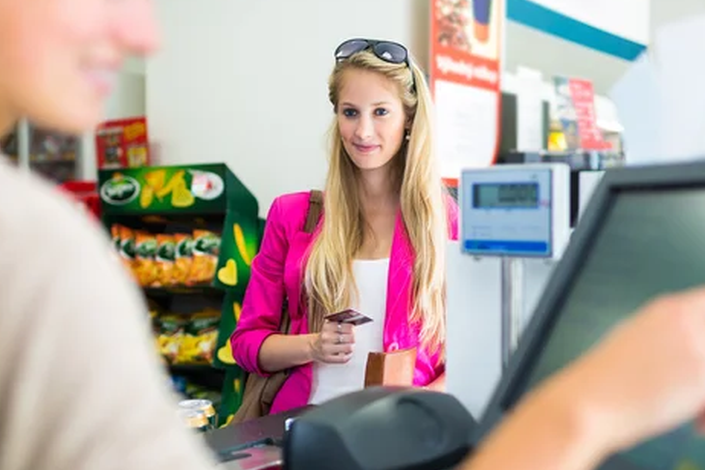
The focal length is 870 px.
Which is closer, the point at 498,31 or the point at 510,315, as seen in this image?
the point at 510,315

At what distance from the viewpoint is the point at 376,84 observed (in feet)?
8.79

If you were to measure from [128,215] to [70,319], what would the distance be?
4.84m

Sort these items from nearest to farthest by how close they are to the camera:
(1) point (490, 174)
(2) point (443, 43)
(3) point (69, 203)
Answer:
(3) point (69, 203) < (1) point (490, 174) < (2) point (443, 43)

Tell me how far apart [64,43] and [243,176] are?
14.0 ft

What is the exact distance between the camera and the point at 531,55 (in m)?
8.59

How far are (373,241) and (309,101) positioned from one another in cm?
206

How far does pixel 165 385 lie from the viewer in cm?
59

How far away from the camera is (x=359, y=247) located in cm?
264

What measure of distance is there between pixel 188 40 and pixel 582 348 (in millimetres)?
4525

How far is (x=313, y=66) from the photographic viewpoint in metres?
4.56

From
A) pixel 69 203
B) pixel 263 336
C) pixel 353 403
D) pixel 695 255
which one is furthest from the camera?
pixel 263 336

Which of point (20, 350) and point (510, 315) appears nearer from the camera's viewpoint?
point (20, 350)

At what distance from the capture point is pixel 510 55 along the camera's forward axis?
8361 millimetres

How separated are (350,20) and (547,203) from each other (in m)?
3.39

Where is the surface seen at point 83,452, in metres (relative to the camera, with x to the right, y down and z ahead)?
(-0.16, 0.13, 0.51)

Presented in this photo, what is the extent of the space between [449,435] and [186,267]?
385 centimetres

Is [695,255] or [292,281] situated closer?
[695,255]

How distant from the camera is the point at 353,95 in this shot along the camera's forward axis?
270 cm

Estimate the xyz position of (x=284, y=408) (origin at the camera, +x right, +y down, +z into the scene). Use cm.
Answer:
(-19, 49, 247)

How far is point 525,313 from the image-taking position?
53.6 inches

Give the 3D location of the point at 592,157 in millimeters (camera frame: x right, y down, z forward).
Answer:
(374, -120, 1355)

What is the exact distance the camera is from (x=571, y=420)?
570 mm
